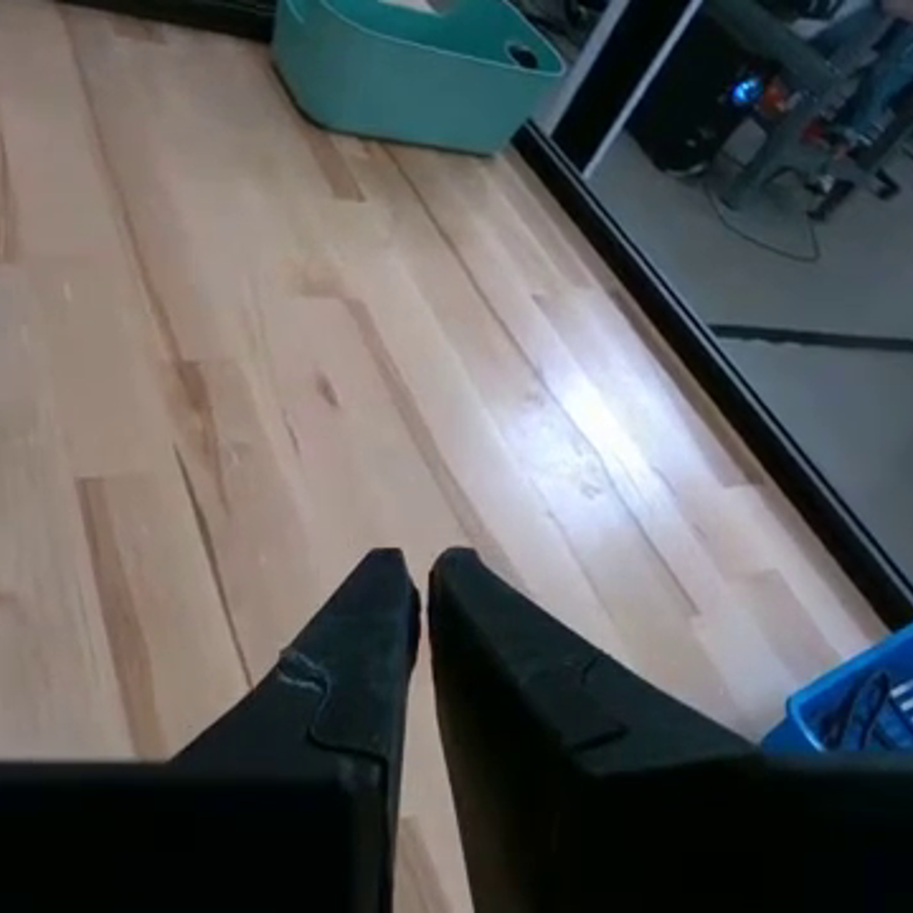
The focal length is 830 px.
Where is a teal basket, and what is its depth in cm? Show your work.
Position in the image: (399, 74)
Edge pixels: (282, 77), (559, 77)
Span in pixels = 559 − 282 = 277 px
Actual span ≈ 19.6 cm
Distance = focal length × actual span ÷ span in pixels = 830 × 19.6 ÷ 277 = 58.7 cm
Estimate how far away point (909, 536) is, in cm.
212.7
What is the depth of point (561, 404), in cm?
47.1
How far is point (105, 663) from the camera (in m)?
0.28
